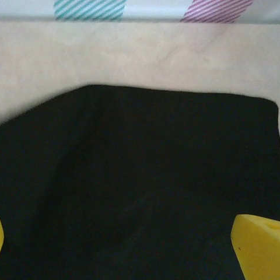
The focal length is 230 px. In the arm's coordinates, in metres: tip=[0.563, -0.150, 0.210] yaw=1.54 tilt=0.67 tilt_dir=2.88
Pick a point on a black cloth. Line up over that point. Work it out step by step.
Black cloth: pixel (130, 175)
Going straight down, the gripper lands at: (87, 201)
Gap right in the image ≈ 0.050 m
Gap up in the image ≈ 0.030 m
Image right, in the arm's axes = (cos(yaw), sin(yaw)) = (cos(1.54), sin(1.54)) = (0.031, 1.000)
Image up, in the arm's axes = (-sin(yaw), cos(yaw)) = (-1.000, 0.031)
Move = gap right × image right + gap up × image up = 0.050 × (0.031, 1.000) + 0.030 × (-1.000, 0.031) = (-0.028, 0.051) m
Target = tip + move = (0.563, -0.150) + (-0.028, 0.051) = (0.535, -0.099) m
Distance to move = √((-0.028)² + 0.051²) = 0.058 m
Lined up already (within 0.02 m)? 0.058 ≥ 0.02, so no
